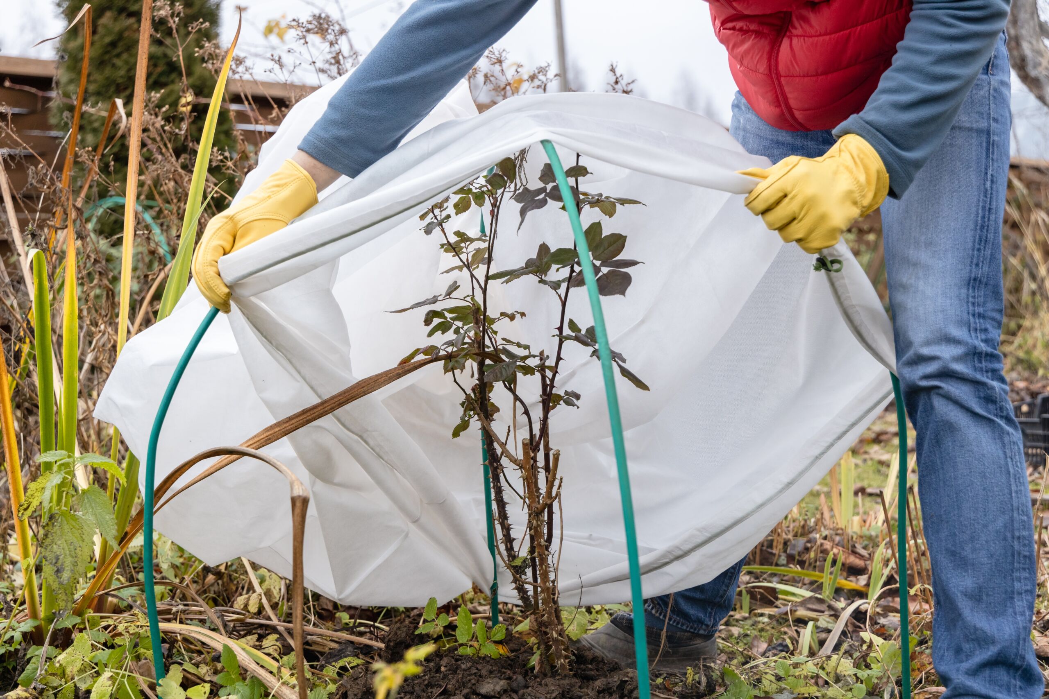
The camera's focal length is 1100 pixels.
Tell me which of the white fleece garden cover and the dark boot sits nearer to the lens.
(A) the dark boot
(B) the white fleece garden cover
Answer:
(B) the white fleece garden cover
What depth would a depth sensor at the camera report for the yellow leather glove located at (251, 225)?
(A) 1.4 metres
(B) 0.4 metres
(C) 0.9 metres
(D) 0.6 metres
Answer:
(A) 1.4 metres
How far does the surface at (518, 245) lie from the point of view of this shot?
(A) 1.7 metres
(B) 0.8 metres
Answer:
(A) 1.7 metres
